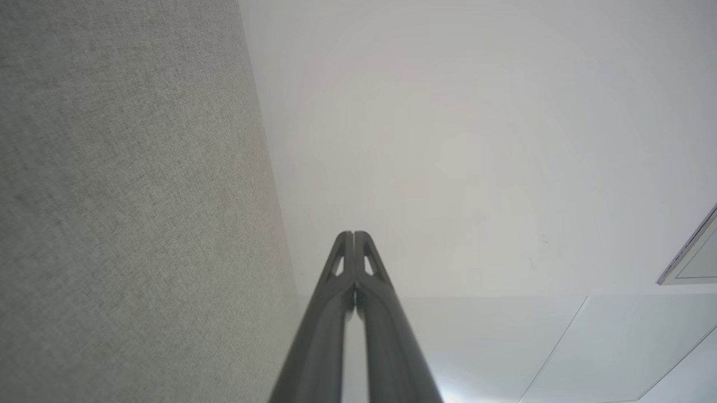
Query: When you look at this photo, can you tell me which of the two, point (x=133, y=118) or point (x=237, y=61), is positioned farther away from the camera that took it?
Result: point (x=237, y=61)
Query: Given point (x=276, y=309) and point (x=81, y=87), return the one closer to the camera.
Result: point (x=81, y=87)
Query: What's nearer the camera in this picture, point (x=95, y=51) or point (x=153, y=164)?
Result: point (x=95, y=51)
Query: Distance between point (x=258, y=379) and point (x=237, y=61) please
Use cm.
Result: 37.7
Query: Tell me if point (x=258, y=379) is beyond 10 cm from the camera.
Result: yes
